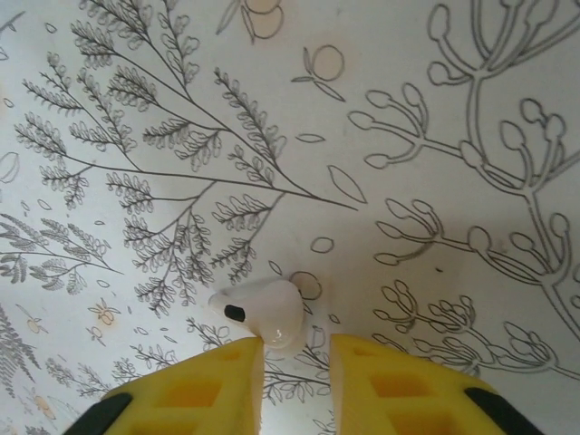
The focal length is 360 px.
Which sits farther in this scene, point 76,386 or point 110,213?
point 76,386

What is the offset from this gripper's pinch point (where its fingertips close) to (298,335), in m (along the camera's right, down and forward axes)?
(0.001, -0.001, 0.009)

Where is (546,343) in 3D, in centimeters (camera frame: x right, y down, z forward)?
(5.4, 2.7, 7.4)

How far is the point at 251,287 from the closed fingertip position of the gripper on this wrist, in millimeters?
22

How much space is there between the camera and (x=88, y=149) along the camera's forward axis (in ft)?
0.366

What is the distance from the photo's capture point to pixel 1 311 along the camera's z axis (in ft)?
0.608

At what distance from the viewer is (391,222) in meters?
0.079

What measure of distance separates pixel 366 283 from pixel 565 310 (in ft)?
0.132

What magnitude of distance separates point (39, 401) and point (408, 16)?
0.882 ft

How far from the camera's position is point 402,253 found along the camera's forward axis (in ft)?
0.263

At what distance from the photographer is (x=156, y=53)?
0.088 m

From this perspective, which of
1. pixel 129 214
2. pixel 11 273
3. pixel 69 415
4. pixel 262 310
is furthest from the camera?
pixel 69 415

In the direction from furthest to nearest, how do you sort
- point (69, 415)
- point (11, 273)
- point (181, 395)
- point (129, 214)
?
point (69, 415) > point (11, 273) > point (129, 214) > point (181, 395)

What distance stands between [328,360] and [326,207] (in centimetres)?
4.6

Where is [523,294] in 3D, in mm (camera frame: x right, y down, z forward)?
(48, 16, 72)

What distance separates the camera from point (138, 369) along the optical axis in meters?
0.148

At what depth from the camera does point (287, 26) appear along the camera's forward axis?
0.238 feet

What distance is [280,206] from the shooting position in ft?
0.293

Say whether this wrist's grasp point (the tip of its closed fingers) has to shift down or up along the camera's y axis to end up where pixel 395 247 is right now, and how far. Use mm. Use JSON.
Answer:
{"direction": "up", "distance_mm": 29}

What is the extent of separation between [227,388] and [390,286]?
0.043 meters

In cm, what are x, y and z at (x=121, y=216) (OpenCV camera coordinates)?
(-5.6, 0.0, 11.6)

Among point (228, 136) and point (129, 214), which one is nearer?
point (228, 136)

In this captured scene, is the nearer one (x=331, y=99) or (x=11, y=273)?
(x=331, y=99)

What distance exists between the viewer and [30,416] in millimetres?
225

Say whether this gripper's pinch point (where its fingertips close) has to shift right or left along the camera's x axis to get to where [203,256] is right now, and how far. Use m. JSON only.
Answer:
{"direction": "left", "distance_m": 0.028}

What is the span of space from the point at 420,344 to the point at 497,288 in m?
0.024

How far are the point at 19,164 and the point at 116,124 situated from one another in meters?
0.058
